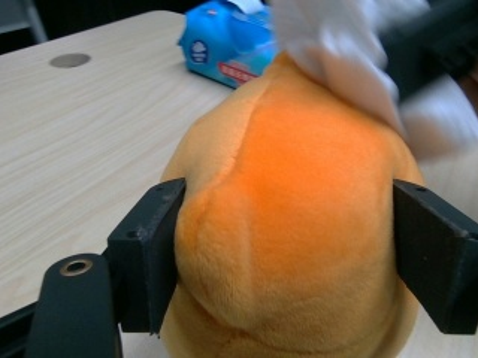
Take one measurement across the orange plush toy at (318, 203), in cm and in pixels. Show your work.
Actual size ≈ 5.4 cm
Endpoints: (182, 203), (392, 203)
Apparent size = 392 - 182 = 210 px
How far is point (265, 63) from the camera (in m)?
0.33
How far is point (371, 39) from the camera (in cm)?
8.6
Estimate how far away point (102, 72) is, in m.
0.40
